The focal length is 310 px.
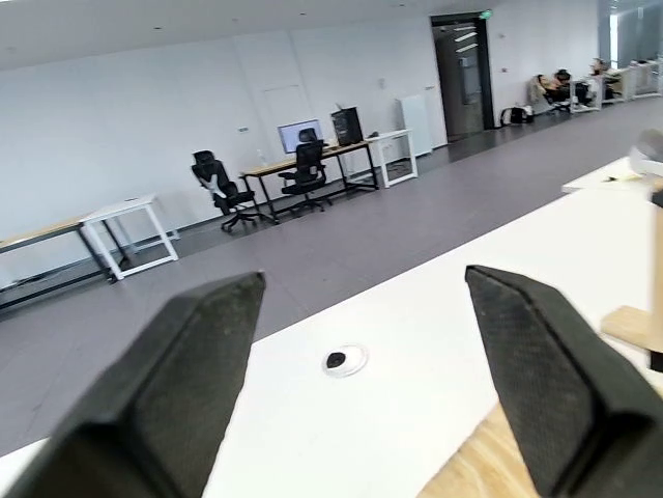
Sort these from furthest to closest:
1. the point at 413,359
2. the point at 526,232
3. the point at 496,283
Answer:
the point at 526,232
the point at 413,359
the point at 496,283

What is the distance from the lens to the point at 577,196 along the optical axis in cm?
78.4

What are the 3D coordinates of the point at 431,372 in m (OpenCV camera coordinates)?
(0.098, 0.127, 0.368)

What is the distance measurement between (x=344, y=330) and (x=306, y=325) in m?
0.073

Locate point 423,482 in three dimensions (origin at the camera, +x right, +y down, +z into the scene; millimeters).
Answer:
(62, 180, 260)

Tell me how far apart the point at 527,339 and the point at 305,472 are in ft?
0.965

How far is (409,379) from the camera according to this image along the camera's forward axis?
365 mm

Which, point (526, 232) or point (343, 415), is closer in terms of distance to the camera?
point (343, 415)

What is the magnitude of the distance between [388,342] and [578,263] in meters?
0.349

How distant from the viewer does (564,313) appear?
0.063 m

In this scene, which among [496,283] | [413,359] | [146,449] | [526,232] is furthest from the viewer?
[526,232]

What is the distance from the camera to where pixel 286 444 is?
1.050 ft

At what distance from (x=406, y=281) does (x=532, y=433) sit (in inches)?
20.13

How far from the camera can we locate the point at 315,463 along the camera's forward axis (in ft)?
0.971

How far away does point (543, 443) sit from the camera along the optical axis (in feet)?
0.208

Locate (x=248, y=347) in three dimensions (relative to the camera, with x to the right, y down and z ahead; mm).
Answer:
(-28, 23, 87)

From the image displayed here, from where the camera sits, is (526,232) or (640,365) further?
(526,232)

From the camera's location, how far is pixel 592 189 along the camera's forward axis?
0.808 metres

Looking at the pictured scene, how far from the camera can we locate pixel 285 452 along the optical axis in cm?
31.2

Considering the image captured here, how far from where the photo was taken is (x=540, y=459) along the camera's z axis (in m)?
0.065

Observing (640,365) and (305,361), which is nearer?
(640,365)

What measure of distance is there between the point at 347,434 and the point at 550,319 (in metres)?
0.303
